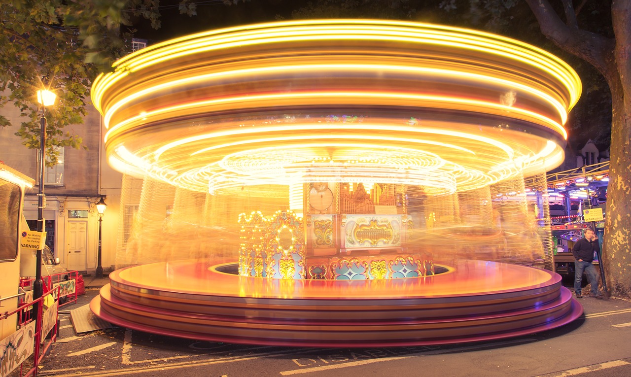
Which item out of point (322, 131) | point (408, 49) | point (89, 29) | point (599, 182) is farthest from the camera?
point (599, 182)

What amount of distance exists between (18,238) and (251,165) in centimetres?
509

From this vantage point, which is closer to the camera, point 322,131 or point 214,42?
point 214,42

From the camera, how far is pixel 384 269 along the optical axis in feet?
25.2

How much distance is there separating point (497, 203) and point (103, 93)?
1868cm

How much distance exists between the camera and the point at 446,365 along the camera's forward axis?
4.78m

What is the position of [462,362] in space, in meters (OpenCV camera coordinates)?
(1.68, 2.00, 4.86)

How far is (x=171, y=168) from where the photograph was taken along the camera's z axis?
9.41m

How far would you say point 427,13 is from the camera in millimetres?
14141

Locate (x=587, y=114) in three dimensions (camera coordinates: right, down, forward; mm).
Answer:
(10296, -2795, 16078)

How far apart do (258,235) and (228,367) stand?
3.36 meters

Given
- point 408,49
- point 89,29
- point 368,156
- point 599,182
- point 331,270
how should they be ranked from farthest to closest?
point 599,182
point 368,156
point 331,270
point 408,49
point 89,29

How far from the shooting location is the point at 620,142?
30.8ft

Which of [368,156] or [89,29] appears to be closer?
[89,29]

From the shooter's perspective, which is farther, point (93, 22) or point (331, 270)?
point (331, 270)

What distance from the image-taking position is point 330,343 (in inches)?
209

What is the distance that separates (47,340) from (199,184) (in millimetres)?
7274

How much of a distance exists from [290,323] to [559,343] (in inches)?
142

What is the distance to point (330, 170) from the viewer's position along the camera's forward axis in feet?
26.7

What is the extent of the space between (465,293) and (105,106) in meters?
6.10

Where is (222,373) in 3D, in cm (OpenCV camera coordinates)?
(-101, 202, 464)

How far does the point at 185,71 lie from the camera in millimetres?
5316

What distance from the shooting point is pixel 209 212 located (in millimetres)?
17250
